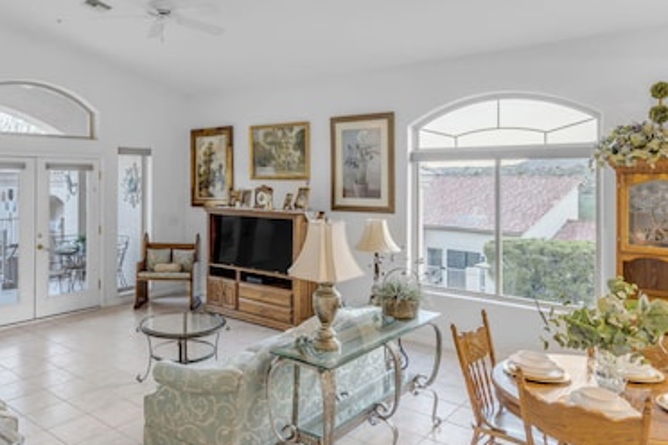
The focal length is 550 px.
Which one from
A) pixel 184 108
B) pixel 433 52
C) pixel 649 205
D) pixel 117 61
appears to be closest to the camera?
pixel 649 205

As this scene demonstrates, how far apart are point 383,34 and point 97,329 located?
4483mm

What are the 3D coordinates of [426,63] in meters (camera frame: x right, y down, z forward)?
(0.94, -1.68, 5.83)

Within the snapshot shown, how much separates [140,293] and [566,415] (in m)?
5.78

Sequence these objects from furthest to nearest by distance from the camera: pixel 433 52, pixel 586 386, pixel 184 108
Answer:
pixel 184 108 → pixel 433 52 → pixel 586 386

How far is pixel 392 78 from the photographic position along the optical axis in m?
6.06

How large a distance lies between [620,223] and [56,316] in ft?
19.7

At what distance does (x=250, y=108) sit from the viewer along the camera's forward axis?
283 inches

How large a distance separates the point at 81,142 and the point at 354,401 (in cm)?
489

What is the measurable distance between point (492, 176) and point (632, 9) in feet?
6.19

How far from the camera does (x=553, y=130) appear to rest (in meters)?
5.46

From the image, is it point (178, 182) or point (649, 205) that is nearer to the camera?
point (649, 205)

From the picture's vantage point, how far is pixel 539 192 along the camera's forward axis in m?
5.58

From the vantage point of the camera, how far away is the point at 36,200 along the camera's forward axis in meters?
6.11

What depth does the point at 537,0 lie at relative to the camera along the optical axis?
4416 millimetres

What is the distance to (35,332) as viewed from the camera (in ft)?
19.2

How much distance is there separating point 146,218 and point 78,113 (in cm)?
177

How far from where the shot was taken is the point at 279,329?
649 cm

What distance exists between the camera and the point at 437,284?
615cm

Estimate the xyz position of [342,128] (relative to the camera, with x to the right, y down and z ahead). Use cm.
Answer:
(7, -112, 643)

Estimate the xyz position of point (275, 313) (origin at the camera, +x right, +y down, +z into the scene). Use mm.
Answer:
(-722, 1052, 6570)

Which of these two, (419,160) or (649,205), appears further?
(419,160)

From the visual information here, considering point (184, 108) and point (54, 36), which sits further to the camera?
point (184, 108)
